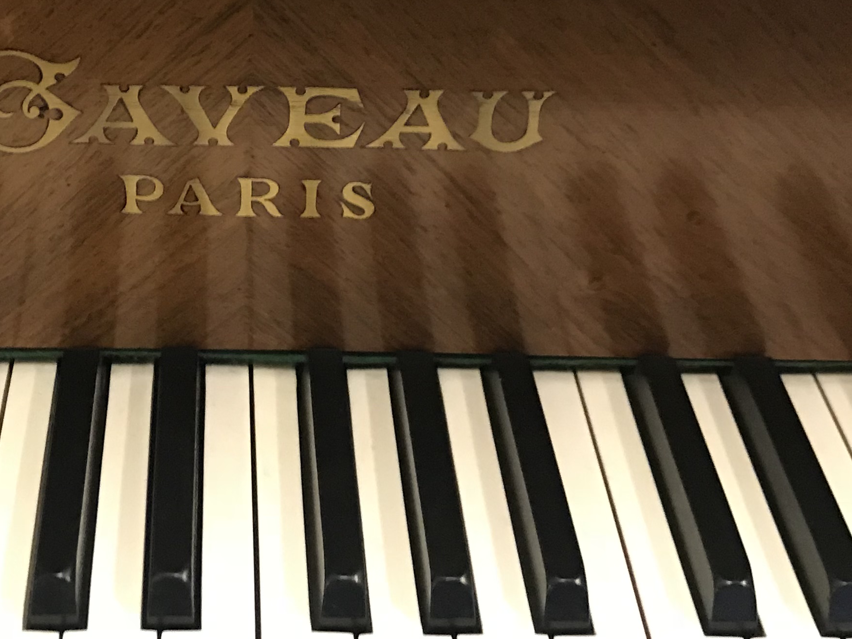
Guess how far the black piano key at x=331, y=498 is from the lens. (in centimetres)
About 46.1 centimeters

